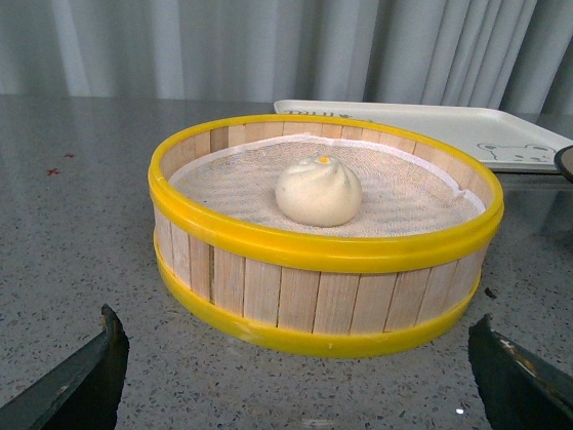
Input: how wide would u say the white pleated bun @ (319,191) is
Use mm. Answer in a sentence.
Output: From the image, the width of the white pleated bun @ (319,191) is estimated at 56mm.
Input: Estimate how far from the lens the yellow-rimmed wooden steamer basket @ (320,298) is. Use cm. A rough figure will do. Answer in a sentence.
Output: From where the picture was taken, the yellow-rimmed wooden steamer basket @ (320,298) is about 19cm away.
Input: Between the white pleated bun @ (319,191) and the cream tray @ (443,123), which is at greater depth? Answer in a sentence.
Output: Comparing the white pleated bun @ (319,191) with the cream tray @ (443,123), the object at greater depth is the cream tray.
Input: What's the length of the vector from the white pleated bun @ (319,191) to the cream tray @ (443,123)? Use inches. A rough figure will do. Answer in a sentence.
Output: The direct distance between the white pleated bun @ (319,191) and the cream tray @ (443,123) works out to 20in.
